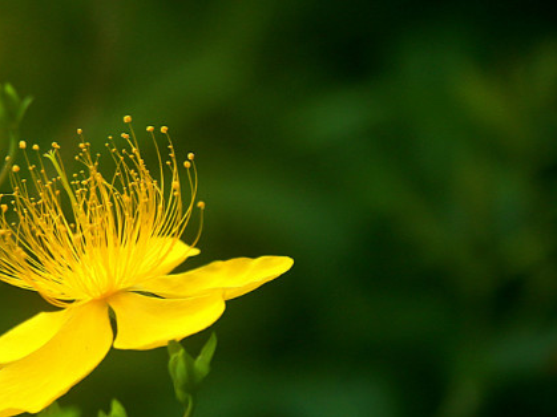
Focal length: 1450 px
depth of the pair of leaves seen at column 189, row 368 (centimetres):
17.0
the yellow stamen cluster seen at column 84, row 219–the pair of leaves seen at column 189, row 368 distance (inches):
1.4
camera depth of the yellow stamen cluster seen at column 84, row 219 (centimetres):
19.9
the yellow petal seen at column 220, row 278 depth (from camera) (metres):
0.193
